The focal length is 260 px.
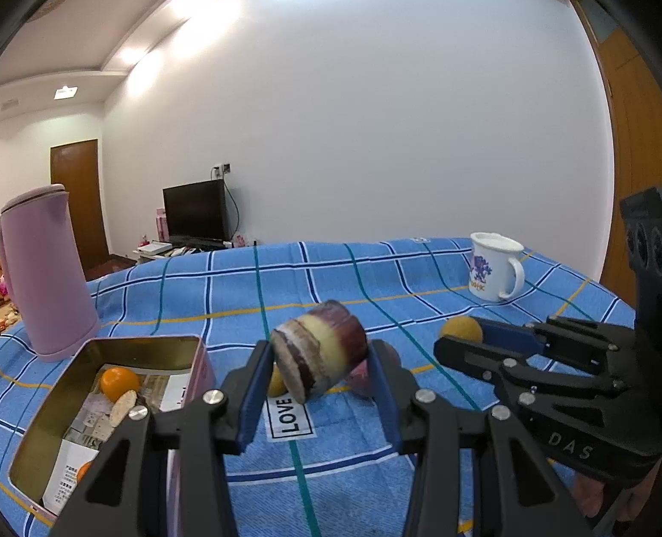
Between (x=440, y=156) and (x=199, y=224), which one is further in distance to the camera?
(x=199, y=224)

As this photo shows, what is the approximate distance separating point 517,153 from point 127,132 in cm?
377.5

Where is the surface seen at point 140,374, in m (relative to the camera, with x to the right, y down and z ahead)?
(-0.201, 0.110, 0.204)

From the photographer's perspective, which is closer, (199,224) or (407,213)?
(407,213)

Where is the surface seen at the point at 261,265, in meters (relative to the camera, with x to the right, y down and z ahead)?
(-0.109, -0.004, 0.399)

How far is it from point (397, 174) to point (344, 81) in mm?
629

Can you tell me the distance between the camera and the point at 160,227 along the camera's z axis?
6.760 feet

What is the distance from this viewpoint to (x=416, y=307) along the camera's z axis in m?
0.362

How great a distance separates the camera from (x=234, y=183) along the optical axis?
171.0 centimetres

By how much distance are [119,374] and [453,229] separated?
1389 mm

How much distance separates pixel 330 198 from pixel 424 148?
0.597 metres

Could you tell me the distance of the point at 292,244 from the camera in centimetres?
44.0

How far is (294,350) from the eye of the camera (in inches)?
3.86

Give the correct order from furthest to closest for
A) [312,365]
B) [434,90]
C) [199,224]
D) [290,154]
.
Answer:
[199,224] → [290,154] → [434,90] → [312,365]

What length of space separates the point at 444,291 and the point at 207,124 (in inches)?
80.97

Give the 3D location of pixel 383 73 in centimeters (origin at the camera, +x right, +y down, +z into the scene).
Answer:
(29.5, -106.2, 110.9)

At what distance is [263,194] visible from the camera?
5.384ft

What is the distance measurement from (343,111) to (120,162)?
3038 mm

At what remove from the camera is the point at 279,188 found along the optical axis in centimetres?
158.0

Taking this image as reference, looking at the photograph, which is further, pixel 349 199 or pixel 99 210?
pixel 99 210

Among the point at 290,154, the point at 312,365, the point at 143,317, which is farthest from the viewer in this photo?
the point at 290,154

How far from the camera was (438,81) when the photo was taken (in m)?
1.009

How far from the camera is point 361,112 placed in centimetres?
123.8
